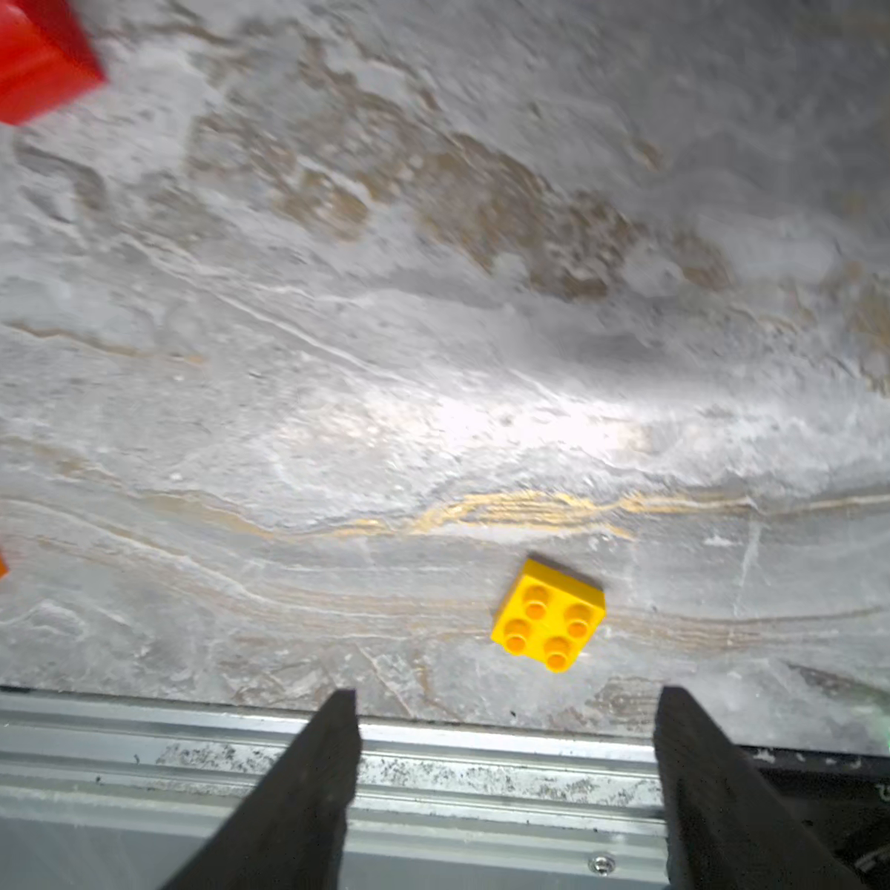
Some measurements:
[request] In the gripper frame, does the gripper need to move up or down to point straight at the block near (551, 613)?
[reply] Down.
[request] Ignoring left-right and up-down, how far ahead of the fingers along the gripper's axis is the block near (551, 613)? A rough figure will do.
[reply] 0.07 meters.
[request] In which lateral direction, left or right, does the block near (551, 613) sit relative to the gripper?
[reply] Right.
